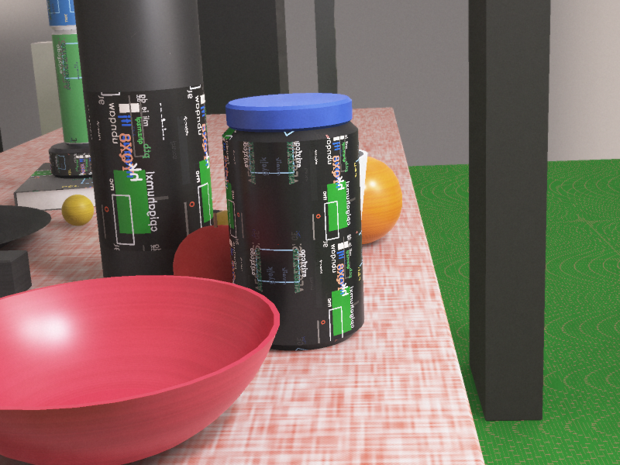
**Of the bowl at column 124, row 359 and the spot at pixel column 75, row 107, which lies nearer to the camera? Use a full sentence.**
Weighing the bowl at column 124, row 359 against the spot at pixel column 75, row 107 for camera distance, the nearer is the bowl at column 124, row 359.

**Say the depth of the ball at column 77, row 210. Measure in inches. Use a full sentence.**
From the viewpoint of this photo, the ball at column 77, row 210 is 35.1 inches away.

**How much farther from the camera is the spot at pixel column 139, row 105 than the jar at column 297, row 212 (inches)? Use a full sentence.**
The depth gap between the jar at column 297, row 212 and the farther spot at pixel column 139, row 105 is 3.7 inches.

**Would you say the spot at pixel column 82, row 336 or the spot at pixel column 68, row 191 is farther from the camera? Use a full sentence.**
Measured from the camera, the farther of the spot at pixel column 82, row 336 and the spot at pixel column 68, row 191 is the spot at pixel column 68, row 191.

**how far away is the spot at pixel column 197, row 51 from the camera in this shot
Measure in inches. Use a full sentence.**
The depth of the spot at pixel column 197, row 51 is 25.4 inches.

